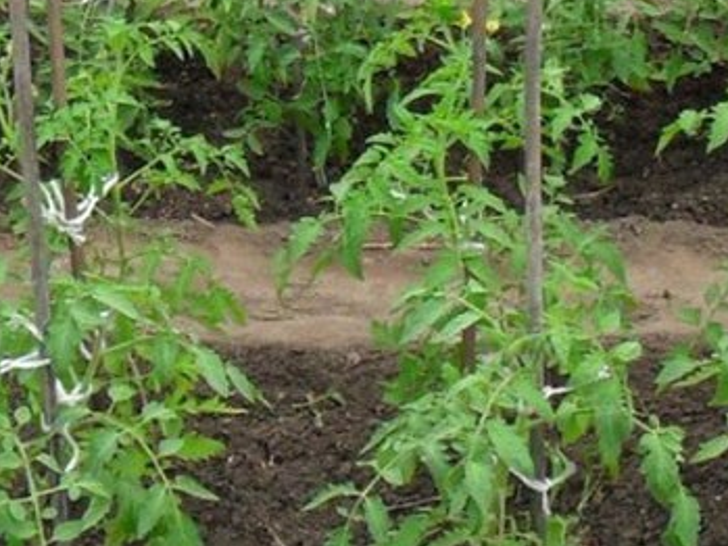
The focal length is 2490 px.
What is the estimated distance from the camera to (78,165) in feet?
13.0

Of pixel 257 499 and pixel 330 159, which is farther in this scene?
pixel 330 159

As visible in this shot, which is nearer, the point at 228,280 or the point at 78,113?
the point at 78,113

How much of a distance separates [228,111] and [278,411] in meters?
1.49

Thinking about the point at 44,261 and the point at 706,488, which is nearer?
the point at 44,261

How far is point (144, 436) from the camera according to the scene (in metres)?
3.63

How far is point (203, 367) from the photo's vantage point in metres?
3.51

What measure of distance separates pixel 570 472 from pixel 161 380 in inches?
25.9

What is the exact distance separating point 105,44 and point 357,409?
0.88 metres

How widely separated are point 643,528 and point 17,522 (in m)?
1.16

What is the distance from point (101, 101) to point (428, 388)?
696mm

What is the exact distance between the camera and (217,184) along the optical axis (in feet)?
14.3

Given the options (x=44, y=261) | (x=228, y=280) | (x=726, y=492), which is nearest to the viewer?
(x=44, y=261)

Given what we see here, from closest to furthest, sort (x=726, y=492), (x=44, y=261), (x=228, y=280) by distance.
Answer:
1. (x=44, y=261)
2. (x=726, y=492)
3. (x=228, y=280)

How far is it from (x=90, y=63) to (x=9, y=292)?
19.2 inches

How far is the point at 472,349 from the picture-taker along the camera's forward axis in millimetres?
3746

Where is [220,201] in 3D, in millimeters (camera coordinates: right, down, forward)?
(-321, -161, 5607)

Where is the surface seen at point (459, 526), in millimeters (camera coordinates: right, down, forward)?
(140, 370, 3631)

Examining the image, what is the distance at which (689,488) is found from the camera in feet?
13.7

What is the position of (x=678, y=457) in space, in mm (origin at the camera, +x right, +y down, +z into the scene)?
(433, 254, 3405)

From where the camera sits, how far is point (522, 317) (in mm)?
3520

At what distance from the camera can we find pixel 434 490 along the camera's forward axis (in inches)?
164

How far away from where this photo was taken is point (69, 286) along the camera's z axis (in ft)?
11.4
